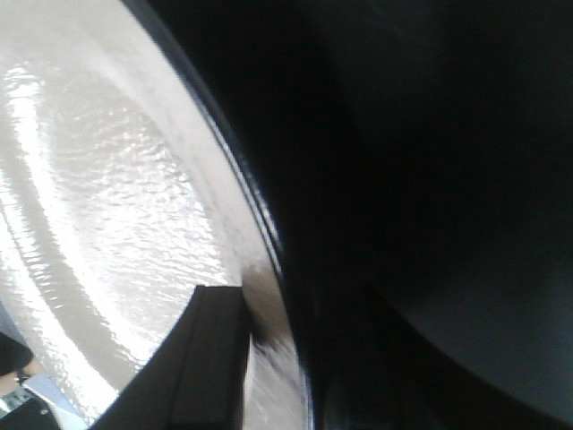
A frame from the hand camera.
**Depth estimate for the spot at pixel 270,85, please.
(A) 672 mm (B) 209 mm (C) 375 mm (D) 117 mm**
(D) 117 mm

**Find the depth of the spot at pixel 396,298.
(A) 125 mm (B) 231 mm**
(A) 125 mm

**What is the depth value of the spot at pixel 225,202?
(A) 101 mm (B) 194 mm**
(A) 101 mm

